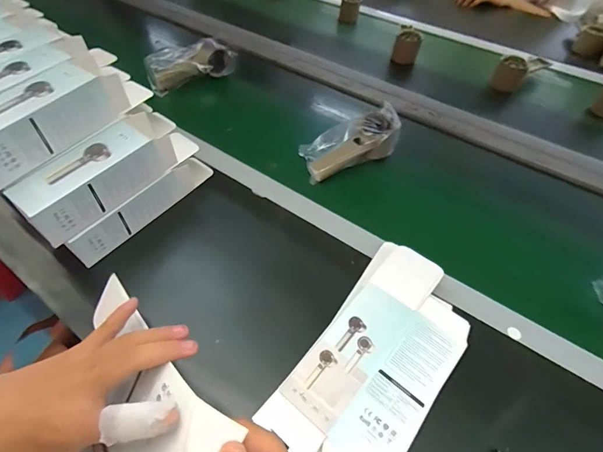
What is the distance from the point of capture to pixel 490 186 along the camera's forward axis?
728 millimetres

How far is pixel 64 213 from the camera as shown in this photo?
379 mm

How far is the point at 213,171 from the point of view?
56.5 cm

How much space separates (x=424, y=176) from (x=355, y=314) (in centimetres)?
41.2

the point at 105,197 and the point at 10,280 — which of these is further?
the point at 10,280

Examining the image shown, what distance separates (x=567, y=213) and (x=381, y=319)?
20.05 inches

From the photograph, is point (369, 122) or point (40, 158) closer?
point (40, 158)

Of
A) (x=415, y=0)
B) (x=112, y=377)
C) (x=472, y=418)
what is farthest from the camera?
(x=415, y=0)

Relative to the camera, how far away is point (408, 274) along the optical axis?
0.435 m

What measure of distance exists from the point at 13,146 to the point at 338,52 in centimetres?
92.6

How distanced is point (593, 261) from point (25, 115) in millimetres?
885

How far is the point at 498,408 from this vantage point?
15.44 inches

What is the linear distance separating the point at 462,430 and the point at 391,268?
0.176 m

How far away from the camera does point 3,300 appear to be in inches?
44.07

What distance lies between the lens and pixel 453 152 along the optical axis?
28.36 inches

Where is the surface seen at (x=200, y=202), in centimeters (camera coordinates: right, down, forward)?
(-15.2, -3.5, 52.5)

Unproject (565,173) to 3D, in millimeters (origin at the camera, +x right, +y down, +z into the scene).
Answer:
(473, -95, 692)

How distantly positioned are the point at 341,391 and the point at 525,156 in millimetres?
595

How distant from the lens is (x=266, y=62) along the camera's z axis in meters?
0.771

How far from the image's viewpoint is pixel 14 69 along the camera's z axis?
405 millimetres

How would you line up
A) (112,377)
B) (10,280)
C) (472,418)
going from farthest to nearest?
(10,280) → (472,418) → (112,377)

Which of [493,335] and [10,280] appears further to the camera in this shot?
[10,280]

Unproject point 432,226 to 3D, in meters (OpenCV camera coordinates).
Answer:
(0.259, 0.002, 0.743)
